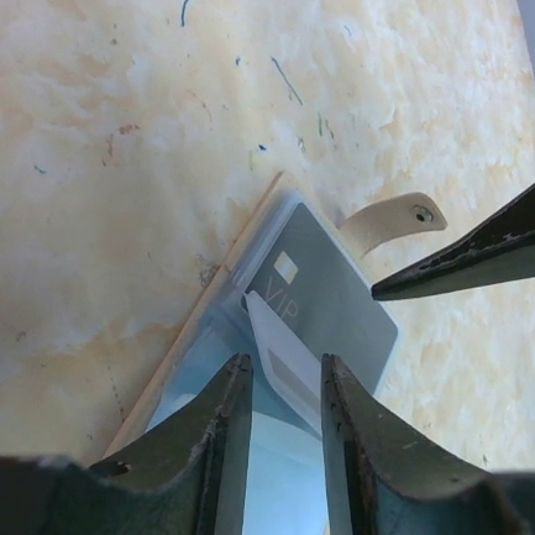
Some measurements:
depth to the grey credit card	22cm.
